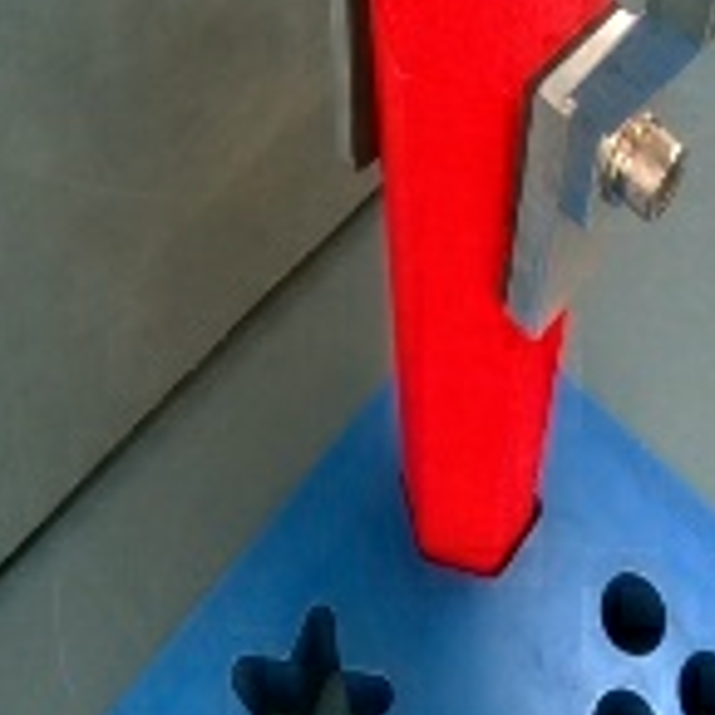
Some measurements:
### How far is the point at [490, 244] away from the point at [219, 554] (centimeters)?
18.7 cm

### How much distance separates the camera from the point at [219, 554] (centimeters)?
29.0 cm

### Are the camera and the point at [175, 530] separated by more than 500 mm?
No

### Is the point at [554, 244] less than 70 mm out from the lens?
No

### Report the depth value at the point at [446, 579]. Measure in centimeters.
22.8 cm

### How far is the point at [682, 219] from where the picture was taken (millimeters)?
341 mm

